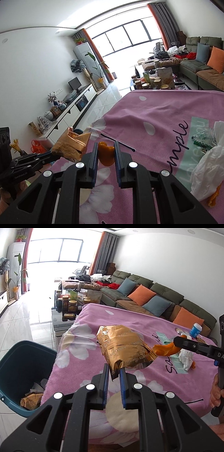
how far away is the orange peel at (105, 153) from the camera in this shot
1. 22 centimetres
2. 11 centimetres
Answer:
2
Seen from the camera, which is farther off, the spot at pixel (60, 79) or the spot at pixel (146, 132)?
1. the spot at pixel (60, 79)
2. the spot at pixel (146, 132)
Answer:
1
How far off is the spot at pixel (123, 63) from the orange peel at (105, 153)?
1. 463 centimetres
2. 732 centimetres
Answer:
1
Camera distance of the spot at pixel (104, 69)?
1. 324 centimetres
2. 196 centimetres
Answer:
1
